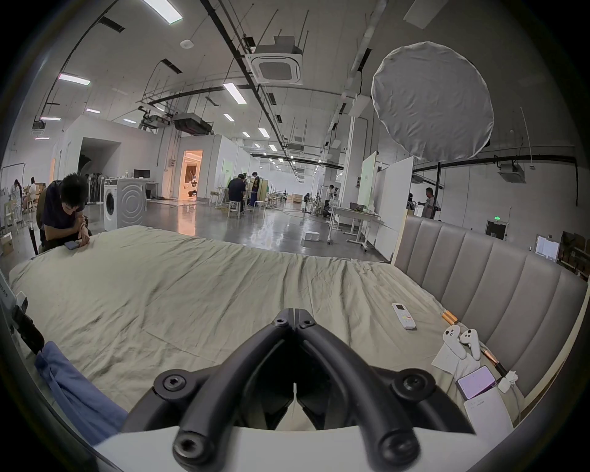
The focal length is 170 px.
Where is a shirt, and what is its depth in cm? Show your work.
Position in the image: (236, 186)
Opposite edges: (236, 177), (236, 201)
Size in the image = 201 - 177 = 24 px
Real size ≈ 60.6 cm
Depth = focal length × real size / size in the image = 170 × 60.6 / 24 = 429.2 cm
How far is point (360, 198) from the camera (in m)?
4.15
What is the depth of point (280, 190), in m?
7.34
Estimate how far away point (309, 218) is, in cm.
633.3
